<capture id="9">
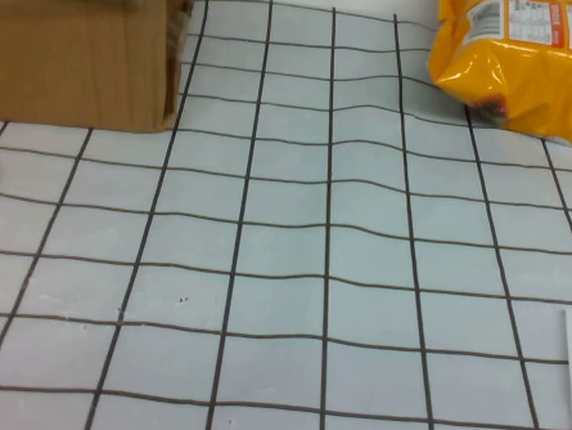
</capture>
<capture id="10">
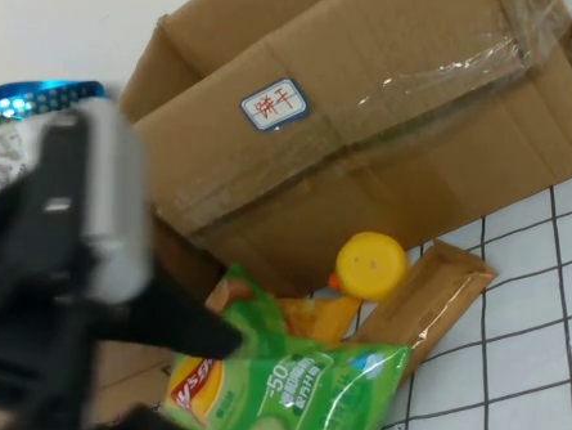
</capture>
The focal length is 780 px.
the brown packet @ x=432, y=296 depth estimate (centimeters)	47.3
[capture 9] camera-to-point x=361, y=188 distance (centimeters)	46.2
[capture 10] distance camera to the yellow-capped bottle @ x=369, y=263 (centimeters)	51.6
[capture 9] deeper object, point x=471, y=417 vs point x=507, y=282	point x=507, y=282
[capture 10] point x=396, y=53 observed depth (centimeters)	41.8
